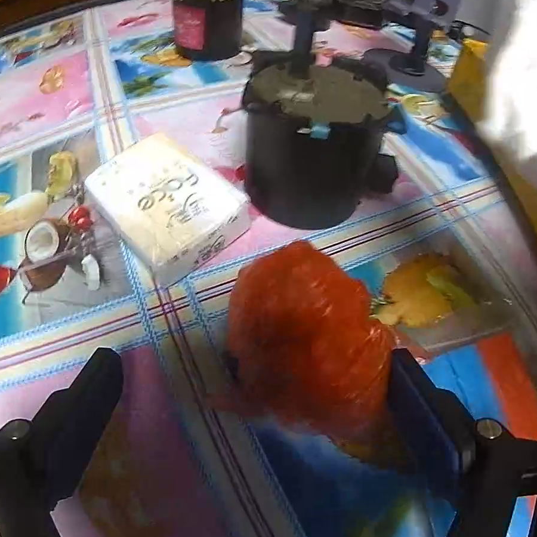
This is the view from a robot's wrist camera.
To pick up the white tissue pack, how wide is it across?
A: 0.9 inches
B: 1.9 inches

B

How far does the camera sit from the black motor?
A: 3.4 inches
B: 5.0 inches
C: 7.3 inches

B

Guess how far the white tissue pack is from the lens.
A: 3.9 inches
B: 8.2 inches
C: 2.7 inches
D: 5.6 inches

D

